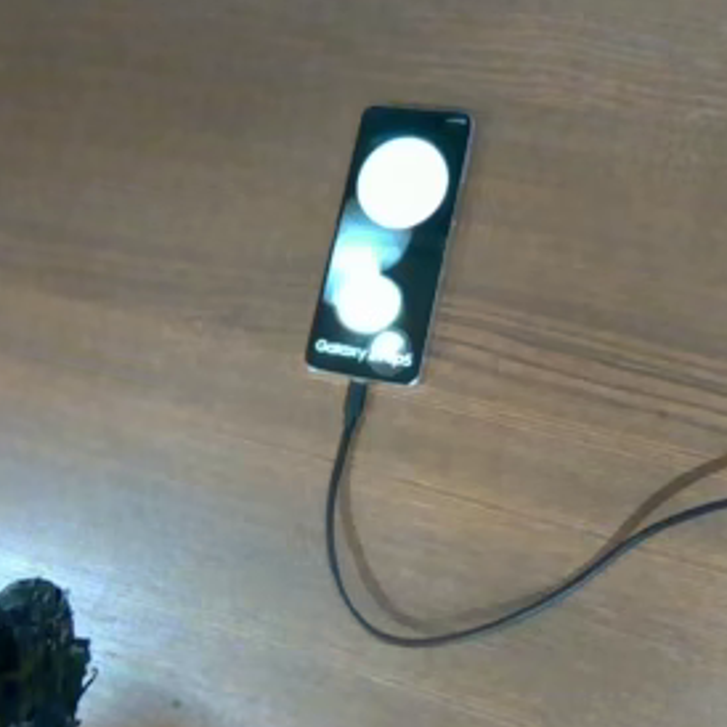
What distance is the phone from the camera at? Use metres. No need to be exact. 0.50m, roughly.
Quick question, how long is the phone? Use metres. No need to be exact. My estimate is 0.17m.
